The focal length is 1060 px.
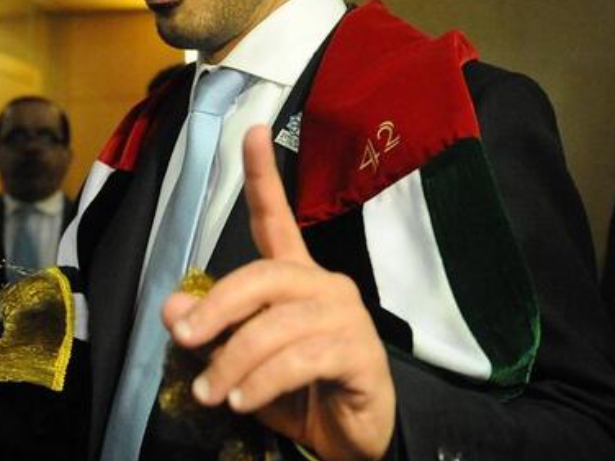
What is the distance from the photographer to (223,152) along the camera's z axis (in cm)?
109

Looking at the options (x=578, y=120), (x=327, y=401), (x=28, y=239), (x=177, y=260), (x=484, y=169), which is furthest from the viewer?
(x=28, y=239)

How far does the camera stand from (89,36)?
5047 mm

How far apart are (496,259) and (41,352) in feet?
1.48

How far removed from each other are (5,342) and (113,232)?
0.19 m

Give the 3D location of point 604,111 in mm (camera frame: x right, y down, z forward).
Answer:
(695, -280, 2548)

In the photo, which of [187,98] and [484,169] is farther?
[187,98]

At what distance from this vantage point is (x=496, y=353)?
0.84 metres

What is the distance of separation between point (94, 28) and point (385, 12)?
13.5 ft

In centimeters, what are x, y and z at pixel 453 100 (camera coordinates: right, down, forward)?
(12, -11, 90)

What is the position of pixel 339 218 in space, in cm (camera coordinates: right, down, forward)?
(3, -1, 95)

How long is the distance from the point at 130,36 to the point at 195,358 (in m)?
4.44

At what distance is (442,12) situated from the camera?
2.60 m

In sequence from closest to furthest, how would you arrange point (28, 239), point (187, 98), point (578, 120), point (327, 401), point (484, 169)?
point (327, 401) < point (484, 169) < point (187, 98) < point (578, 120) < point (28, 239)

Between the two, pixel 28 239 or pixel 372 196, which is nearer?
pixel 372 196

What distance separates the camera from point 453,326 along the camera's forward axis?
85 centimetres

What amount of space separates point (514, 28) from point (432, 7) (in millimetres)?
202

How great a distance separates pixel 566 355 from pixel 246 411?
35 centimetres

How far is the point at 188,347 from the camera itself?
644mm

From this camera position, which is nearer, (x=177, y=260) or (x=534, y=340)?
(x=534, y=340)

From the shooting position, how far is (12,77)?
16.8 feet

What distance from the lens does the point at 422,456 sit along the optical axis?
0.75 metres

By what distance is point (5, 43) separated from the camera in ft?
16.5
